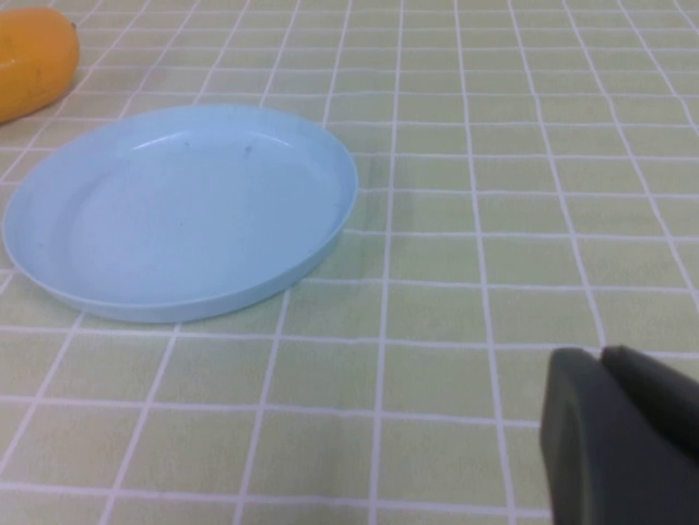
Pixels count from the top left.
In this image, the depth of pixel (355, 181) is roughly 39cm.
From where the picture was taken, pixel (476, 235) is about 38cm away.
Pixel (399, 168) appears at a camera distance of 43cm.
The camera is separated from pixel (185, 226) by 39cm.
